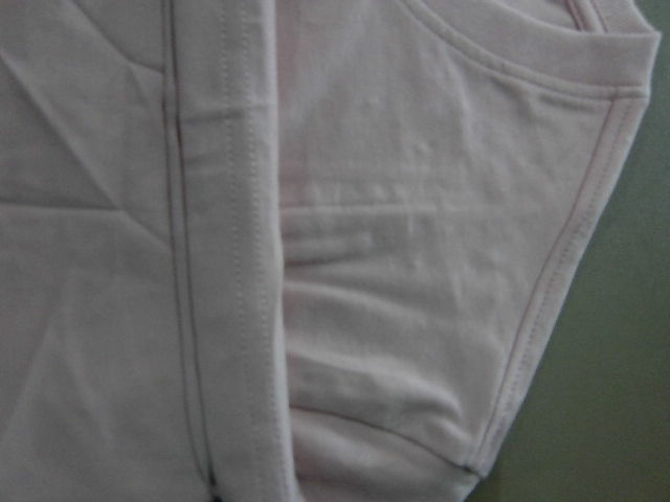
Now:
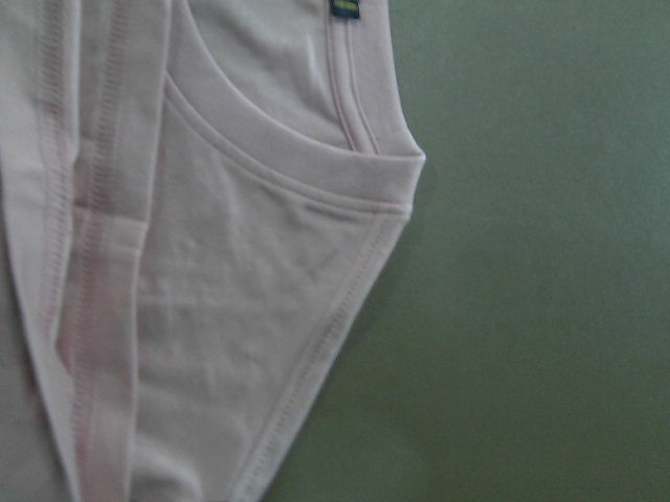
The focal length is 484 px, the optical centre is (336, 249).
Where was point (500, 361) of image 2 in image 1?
out of view
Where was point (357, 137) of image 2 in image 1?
[586, 17]
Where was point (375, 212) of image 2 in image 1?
[612, 98]
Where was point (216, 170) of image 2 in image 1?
[443, 63]
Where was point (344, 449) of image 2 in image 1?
[597, 359]
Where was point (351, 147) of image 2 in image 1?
[579, 29]
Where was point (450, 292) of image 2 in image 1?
out of view
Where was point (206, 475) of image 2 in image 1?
[463, 393]
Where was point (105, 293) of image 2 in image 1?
[343, 205]
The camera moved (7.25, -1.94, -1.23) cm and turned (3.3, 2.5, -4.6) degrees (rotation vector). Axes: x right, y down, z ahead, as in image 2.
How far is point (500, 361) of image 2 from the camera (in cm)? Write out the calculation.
Match in image 1: out of view, so can't triangulate
Depth ≈ 18.6 cm
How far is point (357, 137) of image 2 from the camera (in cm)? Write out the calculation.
Match in image 1: (586, 17)
Lens distortion: small
Without the rotation = (586, 17) rotated by (-3.3, -2.5, 4.6) degrees = (570, 74)
Disparity in x = 570 − 357 = 213 px
Pixels from centre = 570 − 336 = 234 px
Depth = (focal length × move right − pixels from centre × move ahead) ÷ disparity = (484 × 7.25 − 234 × (-1.23)) ÷ 213 = (3509 − (-287.82)) ÷ 213 = 3796.82 ÷ 213 = 17.8 cm
